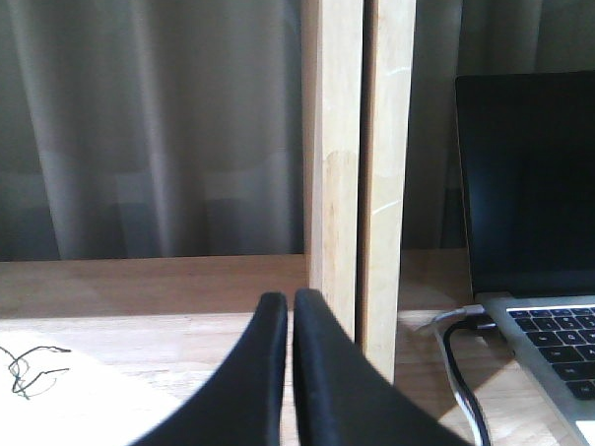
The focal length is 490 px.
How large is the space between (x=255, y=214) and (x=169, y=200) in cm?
11.0

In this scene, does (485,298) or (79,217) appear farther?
(79,217)

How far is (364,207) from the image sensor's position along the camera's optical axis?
25.9cm

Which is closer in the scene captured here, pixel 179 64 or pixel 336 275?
pixel 336 275

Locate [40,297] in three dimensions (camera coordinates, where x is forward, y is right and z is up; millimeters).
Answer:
(507, -264, -77)

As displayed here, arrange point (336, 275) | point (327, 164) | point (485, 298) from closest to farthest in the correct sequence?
point (327, 164)
point (336, 275)
point (485, 298)

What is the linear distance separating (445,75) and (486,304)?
275mm

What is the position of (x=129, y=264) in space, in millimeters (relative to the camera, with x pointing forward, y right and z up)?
(579, -198, -49)

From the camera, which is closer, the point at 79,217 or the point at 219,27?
the point at 219,27

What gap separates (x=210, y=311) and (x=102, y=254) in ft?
0.772

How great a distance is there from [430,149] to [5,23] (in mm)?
513

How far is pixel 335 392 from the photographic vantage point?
0.076 m

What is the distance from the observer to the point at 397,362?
0.404 m

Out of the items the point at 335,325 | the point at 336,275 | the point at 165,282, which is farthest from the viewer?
the point at 165,282

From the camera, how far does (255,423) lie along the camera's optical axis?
6.7 centimetres

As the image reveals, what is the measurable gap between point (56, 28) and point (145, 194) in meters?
0.212

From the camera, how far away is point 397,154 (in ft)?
0.803

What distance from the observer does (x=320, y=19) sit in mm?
224

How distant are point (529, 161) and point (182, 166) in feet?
1.279

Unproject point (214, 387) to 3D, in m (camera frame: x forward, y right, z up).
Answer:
(0.078, -0.013, -0.026)

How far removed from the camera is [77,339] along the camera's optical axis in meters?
0.437

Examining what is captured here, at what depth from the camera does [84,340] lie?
0.435 meters

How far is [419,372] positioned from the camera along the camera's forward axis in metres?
0.390
